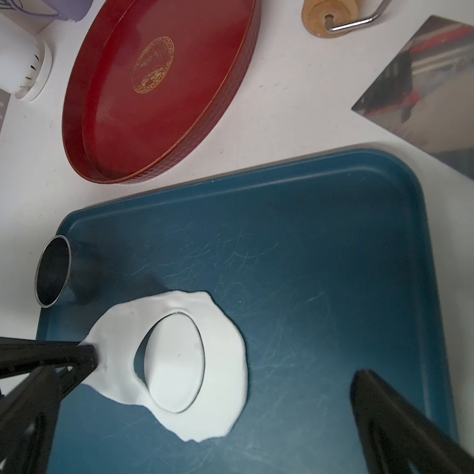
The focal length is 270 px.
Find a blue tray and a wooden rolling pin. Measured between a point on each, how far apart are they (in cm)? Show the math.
Blue tray: pixel (300, 239), depth ≈ 19.1 cm
Wooden rolling pin: pixel (325, 4), depth ≈ 19.1 cm
Offset across the image ≈ 15.5 cm
Depth offset = 19.1 − 19.1 = 0.0 cm
Total distance = √(offset across the image² + depth offset²) = √(15.5² + 0.0²) = 15.5 cm
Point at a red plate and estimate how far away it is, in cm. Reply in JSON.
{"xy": [168, 46], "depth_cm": 32.6}
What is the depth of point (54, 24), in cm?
56.3
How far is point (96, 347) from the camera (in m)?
0.22
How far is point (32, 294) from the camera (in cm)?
38.0
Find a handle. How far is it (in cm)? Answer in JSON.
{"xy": [57, 14], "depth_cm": 49.2}
